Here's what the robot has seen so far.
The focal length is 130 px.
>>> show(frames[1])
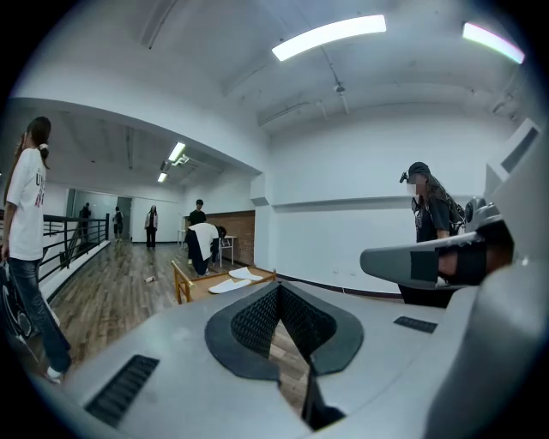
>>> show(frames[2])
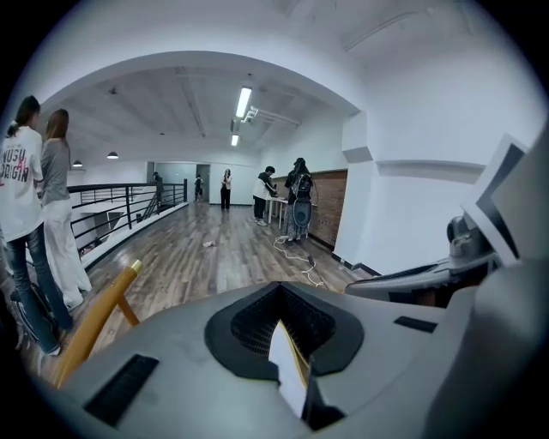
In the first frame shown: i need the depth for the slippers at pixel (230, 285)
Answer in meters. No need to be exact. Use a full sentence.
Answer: From the lens, the slippers at pixel (230, 285) is about 0.7 m away.
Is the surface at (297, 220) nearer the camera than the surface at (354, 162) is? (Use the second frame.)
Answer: Nope.
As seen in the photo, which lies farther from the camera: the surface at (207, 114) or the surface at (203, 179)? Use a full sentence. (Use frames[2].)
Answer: As for the surface at (207, 114) and the surface at (203, 179), the farther away is the surface at (203, 179).
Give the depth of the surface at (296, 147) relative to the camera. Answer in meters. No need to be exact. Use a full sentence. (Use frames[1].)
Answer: The surface at (296, 147) is at a depth of 2.3 m.
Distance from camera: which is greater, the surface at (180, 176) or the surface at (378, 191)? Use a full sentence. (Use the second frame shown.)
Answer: Of the surface at (180, 176) and the surface at (378, 191), the more distant from the viewpoint is the surface at (180, 176).
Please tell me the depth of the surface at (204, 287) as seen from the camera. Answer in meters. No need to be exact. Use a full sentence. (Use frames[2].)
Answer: The camera is separated from the surface at (204, 287) by 1.1 m.
